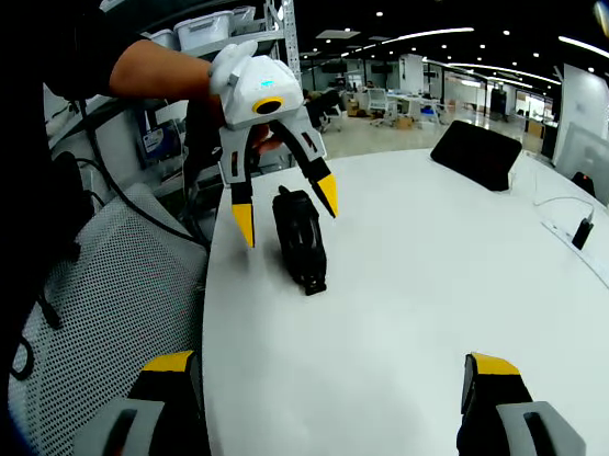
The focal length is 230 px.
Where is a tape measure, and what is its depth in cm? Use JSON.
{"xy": [301, 237], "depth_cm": 23.8}
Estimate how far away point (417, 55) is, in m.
3.873
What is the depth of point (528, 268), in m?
0.237
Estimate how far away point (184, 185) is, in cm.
94.1
